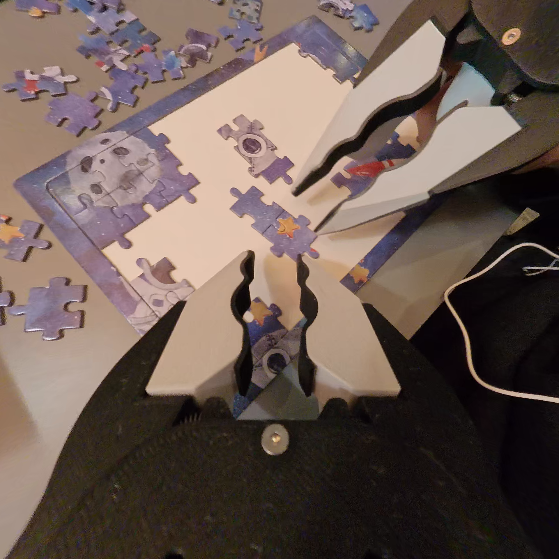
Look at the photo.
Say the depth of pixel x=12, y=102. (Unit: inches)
The camera is 6.9 in from pixel x=12, y=102.
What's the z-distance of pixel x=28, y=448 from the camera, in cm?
Looks like 12.8 cm.
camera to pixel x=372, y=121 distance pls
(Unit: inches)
Maybe 5.1 in.
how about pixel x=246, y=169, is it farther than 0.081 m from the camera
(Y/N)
Y
